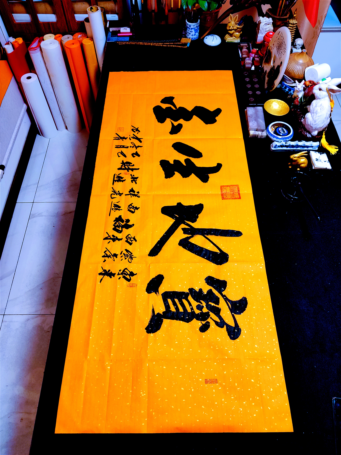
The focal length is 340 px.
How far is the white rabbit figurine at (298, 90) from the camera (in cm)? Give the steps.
Edge pixels: (303, 79), (299, 98)
True size: about 9.7 cm
Size in the image = sqrt((303 - 299)^2 + (98 - 79)^2) = 19 px
Depth = focal length * true size / size in the image = 340 * 9.7 / 19 = 173.6 cm
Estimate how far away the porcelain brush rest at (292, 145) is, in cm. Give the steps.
Edge pixels: (270, 146), (319, 145)
True size: about 23.2 cm
Size in the image = sqrt((319 - 270)^2 + (146 - 145)^2) = 49 px
Depth = focal length * true size / size in the image = 340 * 23.2 / 49 = 161.0 cm
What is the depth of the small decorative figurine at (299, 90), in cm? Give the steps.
Edge pixels: (303, 80), (299, 98)
True size: about 9.6 cm
Size in the image = sqrt((303 - 299)^2 + (98 - 80)^2) = 18 px
Depth = focal length * true size / size in the image = 340 * 9.6 / 18 = 181.3 cm
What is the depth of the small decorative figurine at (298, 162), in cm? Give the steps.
Edge pixels: (288, 164), (307, 164)
True size: about 8.6 cm
Size in the image = 307 - 288 = 19 px
Depth = focal length * true size / size in the image = 340 * 8.6 / 19 = 153.9 cm
